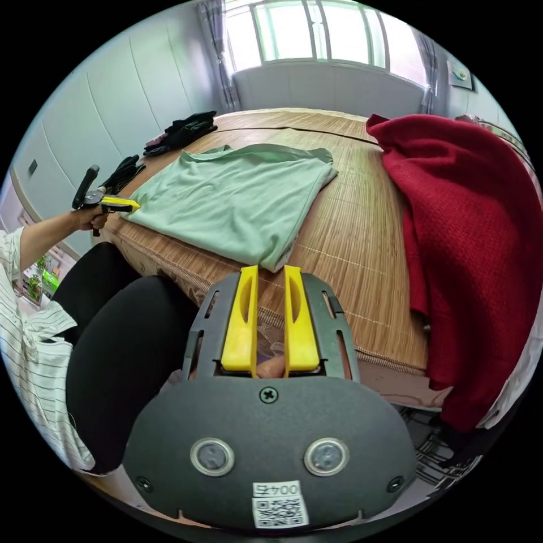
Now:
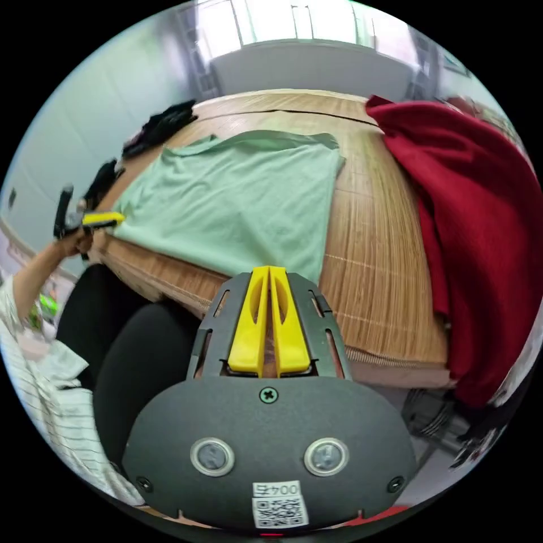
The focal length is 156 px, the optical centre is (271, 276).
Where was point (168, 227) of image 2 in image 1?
[175, 215]
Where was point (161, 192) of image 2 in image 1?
[174, 188]
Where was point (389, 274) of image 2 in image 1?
[362, 268]
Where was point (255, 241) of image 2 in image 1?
[242, 229]
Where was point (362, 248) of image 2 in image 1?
[337, 243]
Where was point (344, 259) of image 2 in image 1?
[319, 251]
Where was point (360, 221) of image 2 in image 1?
[340, 222]
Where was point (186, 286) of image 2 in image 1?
[180, 261]
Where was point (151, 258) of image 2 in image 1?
[157, 238]
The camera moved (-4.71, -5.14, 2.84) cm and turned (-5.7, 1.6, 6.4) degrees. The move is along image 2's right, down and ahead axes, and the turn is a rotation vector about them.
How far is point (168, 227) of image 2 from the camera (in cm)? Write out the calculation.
Same point in image 1: (175, 215)
Lens distortion: too large to triangulate
Depth by eye ≈ 29.2 cm
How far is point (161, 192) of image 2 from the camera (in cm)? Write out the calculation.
Same point in image 1: (174, 188)
Lens distortion: too large to triangulate
Depth by eye ≈ 36.0 cm
